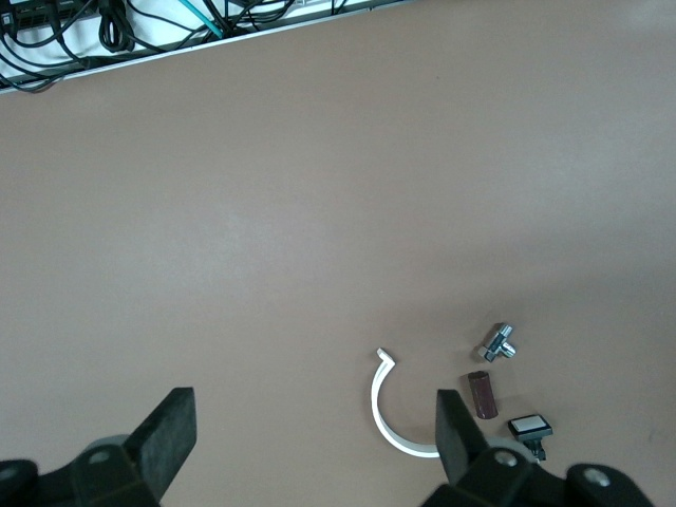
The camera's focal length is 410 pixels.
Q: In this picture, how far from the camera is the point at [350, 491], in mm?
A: 610 mm
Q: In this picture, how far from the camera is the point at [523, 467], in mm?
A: 101 mm
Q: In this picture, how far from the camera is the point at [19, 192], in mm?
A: 619 mm
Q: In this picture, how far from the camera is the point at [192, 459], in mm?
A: 619 mm
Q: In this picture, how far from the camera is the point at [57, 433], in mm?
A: 627 mm
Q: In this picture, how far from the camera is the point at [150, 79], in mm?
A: 605 mm
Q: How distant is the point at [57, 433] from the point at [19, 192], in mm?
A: 375 mm
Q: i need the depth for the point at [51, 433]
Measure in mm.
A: 628 mm
